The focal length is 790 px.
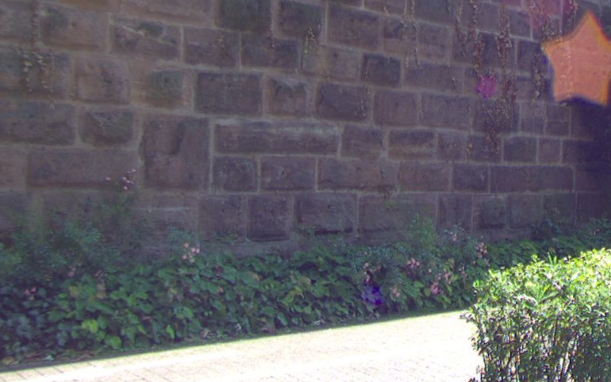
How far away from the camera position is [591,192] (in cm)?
1102

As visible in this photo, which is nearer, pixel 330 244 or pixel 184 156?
pixel 184 156

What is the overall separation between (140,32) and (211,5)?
0.76 meters

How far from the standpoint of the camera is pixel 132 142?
7.41 m

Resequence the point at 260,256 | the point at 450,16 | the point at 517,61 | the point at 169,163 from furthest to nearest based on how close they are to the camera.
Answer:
1. the point at 517,61
2. the point at 450,16
3. the point at 260,256
4. the point at 169,163

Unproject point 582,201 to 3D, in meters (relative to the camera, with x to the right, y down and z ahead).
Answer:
(3.99, 0.15, 10.92)

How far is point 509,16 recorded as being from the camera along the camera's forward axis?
9955mm

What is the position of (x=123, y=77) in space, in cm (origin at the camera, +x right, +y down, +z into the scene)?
(-159, -97, 733)

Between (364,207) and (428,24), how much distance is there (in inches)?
88.4

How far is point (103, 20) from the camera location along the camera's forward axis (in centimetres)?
721

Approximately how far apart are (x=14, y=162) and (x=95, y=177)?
650 millimetres

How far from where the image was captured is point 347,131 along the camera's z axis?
28.4 ft

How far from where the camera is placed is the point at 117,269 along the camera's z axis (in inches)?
269

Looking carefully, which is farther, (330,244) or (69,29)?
(330,244)

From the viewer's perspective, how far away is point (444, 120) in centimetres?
940

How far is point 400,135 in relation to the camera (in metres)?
9.05

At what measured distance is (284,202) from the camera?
824cm

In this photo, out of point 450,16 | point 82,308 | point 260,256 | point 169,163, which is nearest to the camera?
point 82,308

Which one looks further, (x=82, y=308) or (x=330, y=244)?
(x=330, y=244)

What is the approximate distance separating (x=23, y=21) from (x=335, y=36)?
10.2ft

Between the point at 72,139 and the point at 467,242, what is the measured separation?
4861 mm

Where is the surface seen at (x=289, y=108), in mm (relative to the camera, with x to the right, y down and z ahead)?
(-143, -816, 8226)

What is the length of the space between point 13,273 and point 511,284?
15.4ft
